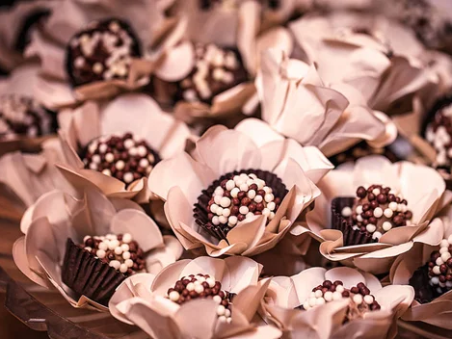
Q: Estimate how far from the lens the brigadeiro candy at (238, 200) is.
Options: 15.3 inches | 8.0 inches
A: 15.3 inches
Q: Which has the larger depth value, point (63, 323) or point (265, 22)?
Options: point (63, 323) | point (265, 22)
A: point (265, 22)
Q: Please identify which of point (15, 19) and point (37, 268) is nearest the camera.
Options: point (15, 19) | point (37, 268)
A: point (37, 268)
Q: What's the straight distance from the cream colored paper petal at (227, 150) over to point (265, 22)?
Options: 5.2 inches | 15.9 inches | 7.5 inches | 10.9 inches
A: 5.2 inches
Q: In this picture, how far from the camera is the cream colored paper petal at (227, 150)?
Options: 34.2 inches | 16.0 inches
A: 16.0 inches
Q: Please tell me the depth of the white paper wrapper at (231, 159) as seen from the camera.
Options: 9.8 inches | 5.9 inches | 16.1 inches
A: 16.1 inches
